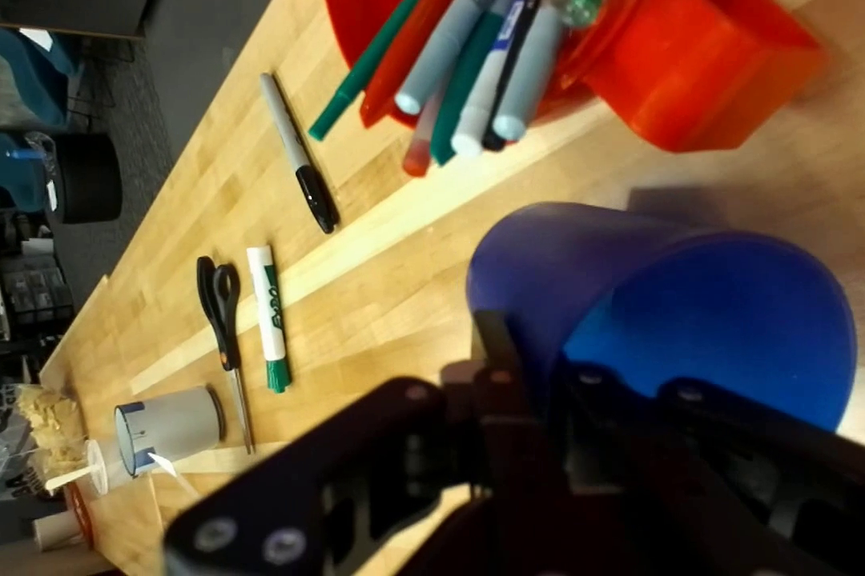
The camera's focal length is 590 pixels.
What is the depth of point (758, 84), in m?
0.140
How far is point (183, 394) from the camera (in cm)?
62.8
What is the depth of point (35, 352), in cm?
512.0
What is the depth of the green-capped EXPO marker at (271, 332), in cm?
46.6
